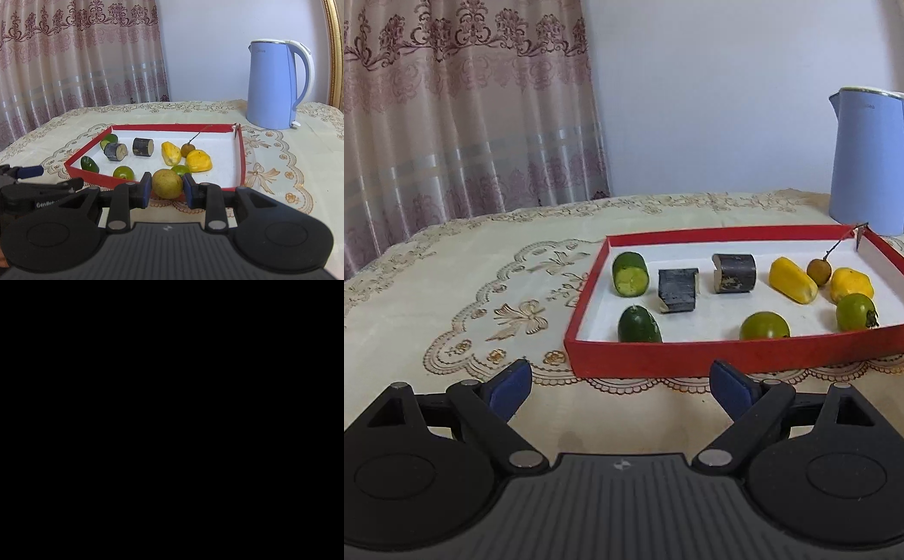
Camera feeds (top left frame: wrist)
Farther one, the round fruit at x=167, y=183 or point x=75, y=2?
Point x=75, y=2
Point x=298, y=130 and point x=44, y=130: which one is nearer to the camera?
Point x=298, y=130
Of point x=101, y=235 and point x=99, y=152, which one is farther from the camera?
Point x=99, y=152
